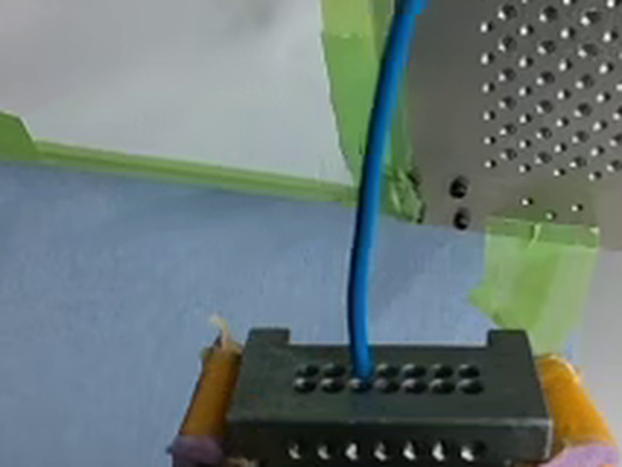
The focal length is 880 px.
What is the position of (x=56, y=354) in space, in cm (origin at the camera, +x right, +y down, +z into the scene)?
(-22.6, 10.9, 80.6)

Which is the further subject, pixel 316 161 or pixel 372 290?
pixel 372 290

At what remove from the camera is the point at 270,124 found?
550 millimetres

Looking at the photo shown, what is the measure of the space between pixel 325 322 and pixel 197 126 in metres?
0.250

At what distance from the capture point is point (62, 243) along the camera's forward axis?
0.759m

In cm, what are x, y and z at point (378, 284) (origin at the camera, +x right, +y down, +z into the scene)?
(5.7, 4.3, 73.7)

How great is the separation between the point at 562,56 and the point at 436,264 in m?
0.309

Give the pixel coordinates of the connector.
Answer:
(389, 398)

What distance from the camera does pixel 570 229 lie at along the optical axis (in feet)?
1.752

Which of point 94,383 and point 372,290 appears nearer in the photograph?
point 372,290

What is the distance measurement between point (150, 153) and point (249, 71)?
12.9 cm

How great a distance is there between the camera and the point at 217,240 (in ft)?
2.428

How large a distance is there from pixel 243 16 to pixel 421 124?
116 mm

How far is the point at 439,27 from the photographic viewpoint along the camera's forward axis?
17.54 inches

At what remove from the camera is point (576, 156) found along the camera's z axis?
0.484 metres

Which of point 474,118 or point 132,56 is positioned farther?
point 132,56

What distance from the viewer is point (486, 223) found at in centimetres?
55.6

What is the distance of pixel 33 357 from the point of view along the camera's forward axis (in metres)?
0.810
